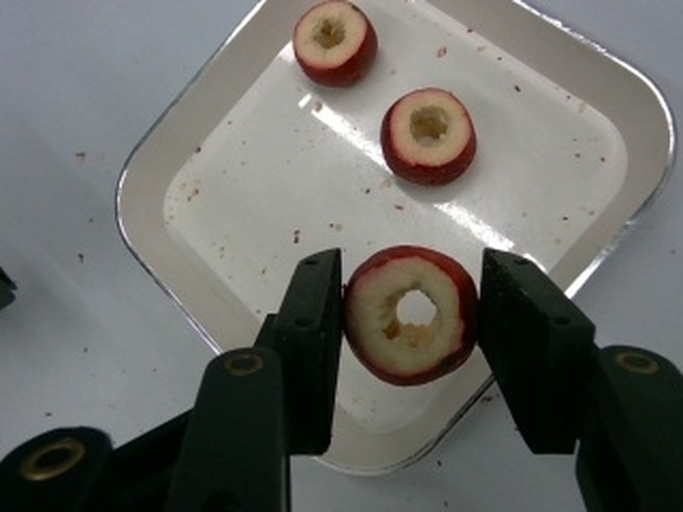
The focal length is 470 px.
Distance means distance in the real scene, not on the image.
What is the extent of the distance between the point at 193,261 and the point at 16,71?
0.489ft

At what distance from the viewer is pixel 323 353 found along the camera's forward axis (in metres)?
0.071

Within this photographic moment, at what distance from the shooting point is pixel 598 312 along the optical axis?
0.455 feet

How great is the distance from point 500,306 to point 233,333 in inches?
4.18

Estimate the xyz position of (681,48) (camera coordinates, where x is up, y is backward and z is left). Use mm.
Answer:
(68, -144, -112)

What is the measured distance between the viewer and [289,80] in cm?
18.5

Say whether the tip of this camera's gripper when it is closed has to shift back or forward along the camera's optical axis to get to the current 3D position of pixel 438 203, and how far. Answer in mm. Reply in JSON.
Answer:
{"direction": "forward", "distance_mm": 45}

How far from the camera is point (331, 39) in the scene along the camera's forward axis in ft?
0.547

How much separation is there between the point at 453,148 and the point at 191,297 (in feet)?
0.340

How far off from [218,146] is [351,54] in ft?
0.218

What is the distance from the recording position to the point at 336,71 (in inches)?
6.29

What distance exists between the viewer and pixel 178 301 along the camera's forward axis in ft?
0.537

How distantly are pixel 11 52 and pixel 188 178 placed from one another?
0.440 feet

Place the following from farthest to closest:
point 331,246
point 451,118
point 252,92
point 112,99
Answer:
point 112,99, point 252,92, point 331,246, point 451,118

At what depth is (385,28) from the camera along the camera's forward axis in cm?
17.5

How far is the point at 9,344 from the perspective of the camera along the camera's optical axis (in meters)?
0.208

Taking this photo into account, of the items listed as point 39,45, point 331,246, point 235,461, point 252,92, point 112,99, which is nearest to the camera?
point 235,461

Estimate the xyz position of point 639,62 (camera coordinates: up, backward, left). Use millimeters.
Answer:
(65, -147, -99)

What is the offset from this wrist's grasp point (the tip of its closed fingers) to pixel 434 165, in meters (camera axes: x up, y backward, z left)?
(0.034, -0.028, -0.012)

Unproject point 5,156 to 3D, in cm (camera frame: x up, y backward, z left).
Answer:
(4.7, -23.0, 15.9)

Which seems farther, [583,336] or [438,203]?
[438,203]

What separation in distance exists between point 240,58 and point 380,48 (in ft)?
0.181

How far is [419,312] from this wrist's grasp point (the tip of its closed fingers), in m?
0.042

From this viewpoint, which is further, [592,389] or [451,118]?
[451,118]

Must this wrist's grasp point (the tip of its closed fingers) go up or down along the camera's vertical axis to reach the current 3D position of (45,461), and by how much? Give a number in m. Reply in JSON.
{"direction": "down", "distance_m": 0.017}

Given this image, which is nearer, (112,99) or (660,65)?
(660,65)

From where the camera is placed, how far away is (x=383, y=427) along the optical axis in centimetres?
15.0
